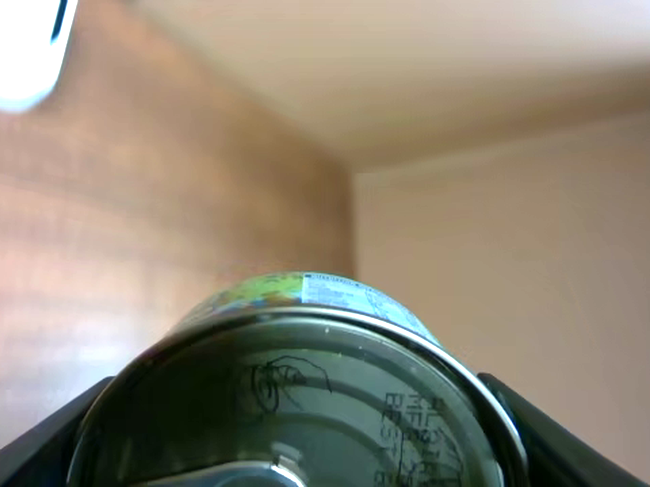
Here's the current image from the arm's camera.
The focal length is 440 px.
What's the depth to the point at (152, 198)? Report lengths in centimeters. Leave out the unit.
48.9
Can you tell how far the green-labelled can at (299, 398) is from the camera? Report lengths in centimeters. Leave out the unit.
7.3
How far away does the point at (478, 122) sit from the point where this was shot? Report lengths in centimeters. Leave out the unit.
82.4
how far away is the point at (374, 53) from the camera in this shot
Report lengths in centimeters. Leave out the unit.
62.2
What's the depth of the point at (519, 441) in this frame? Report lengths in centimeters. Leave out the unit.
7.3
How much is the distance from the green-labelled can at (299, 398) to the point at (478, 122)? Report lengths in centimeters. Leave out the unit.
84.2
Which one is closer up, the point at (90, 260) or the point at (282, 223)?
point at (90, 260)
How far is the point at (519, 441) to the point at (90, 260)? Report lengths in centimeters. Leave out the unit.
42.2
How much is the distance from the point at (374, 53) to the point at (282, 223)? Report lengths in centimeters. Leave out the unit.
29.7
